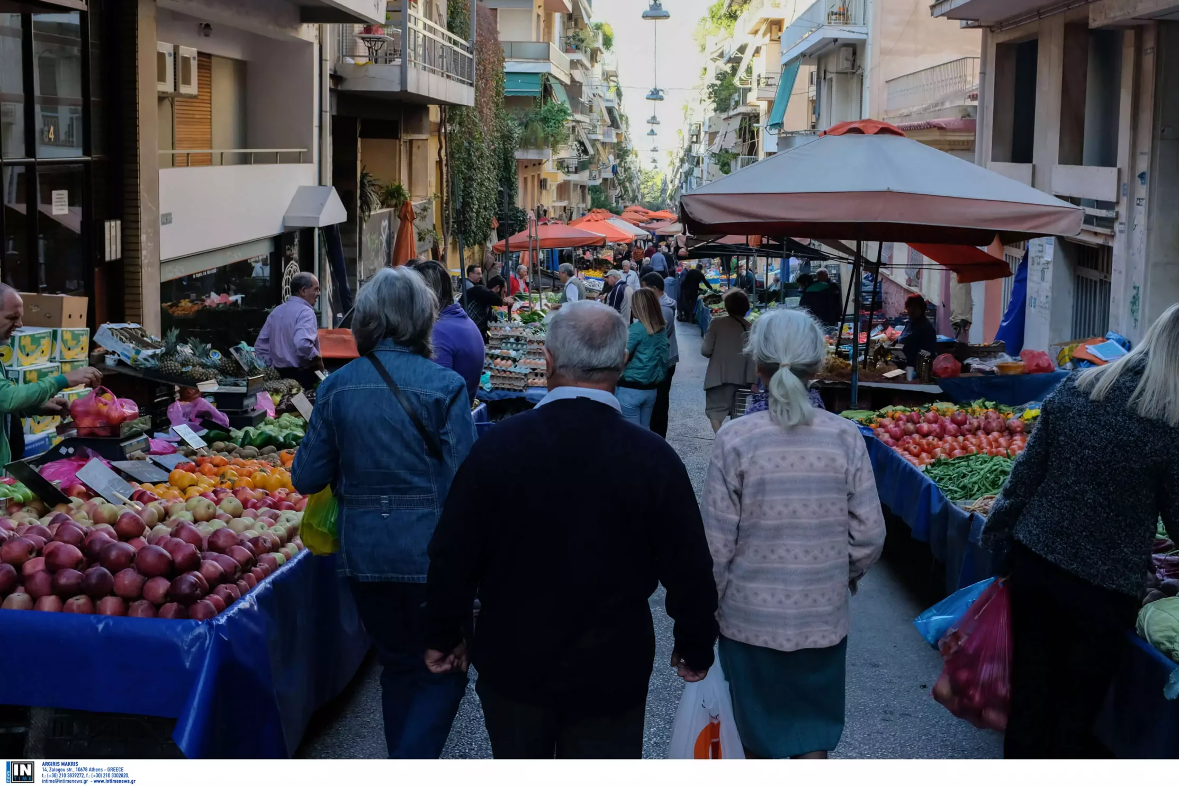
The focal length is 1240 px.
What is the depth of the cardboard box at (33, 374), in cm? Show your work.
Edges: (7, 376), (61, 370)
Real size ~ 36.2 cm
Size in the image = sqrt((61 - 7)**2 + (376 - 370)**2) = 54 px
Depth = focal length * real size / size in the image = 1240 * 36.2 / 54 = 831.3 cm
